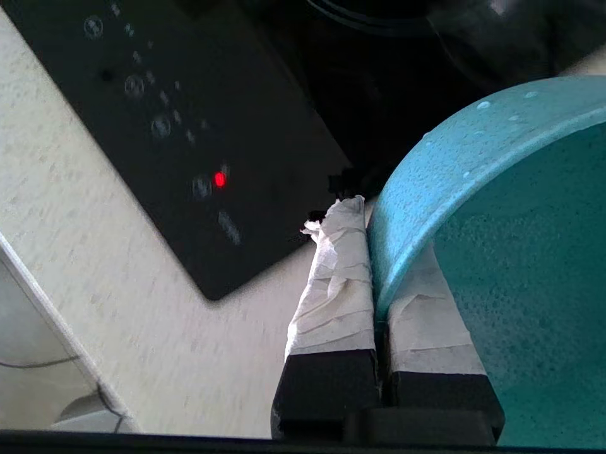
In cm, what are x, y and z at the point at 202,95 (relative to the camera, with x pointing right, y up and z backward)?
(-6.5, 8.6, -27.3)

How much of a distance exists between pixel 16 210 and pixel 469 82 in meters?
0.32

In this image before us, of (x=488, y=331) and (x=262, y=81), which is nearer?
(x=488, y=331)

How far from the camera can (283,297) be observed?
0.915 ft

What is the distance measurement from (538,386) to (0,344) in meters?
1.42

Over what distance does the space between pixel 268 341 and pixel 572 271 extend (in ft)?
0.62

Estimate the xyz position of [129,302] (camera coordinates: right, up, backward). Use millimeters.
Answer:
(-121, -53, -293)

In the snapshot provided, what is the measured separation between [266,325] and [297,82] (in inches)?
6.44

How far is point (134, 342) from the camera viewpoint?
29.5cm

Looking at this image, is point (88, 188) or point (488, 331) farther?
point (88, 188)

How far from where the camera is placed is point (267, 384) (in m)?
0.29

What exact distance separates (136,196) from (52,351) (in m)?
1.14

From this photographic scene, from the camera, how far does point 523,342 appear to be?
0.565 ft

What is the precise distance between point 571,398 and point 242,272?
19.6 cm

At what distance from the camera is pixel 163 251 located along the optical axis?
0.29 metres

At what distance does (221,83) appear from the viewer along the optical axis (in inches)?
10.70

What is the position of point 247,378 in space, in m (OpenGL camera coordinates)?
(-0.039, -0.106, -0.287)

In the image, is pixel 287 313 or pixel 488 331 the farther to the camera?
pixel 287 313

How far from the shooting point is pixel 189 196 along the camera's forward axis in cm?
27.8

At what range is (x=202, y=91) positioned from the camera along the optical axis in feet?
0.89

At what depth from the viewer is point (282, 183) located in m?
0.27
